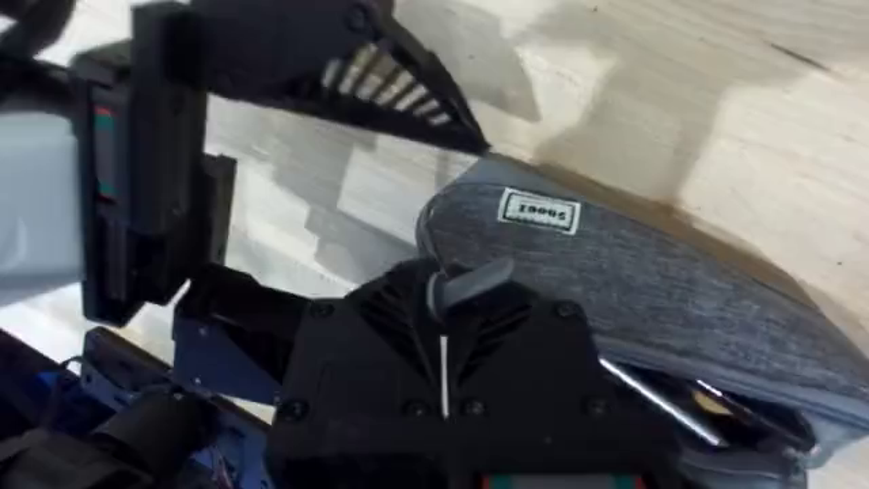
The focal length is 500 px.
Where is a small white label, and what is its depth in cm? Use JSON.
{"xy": [526, 208], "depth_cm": 23.5}
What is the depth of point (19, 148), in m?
0.141
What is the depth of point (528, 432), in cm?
10.3
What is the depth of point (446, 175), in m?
0.292
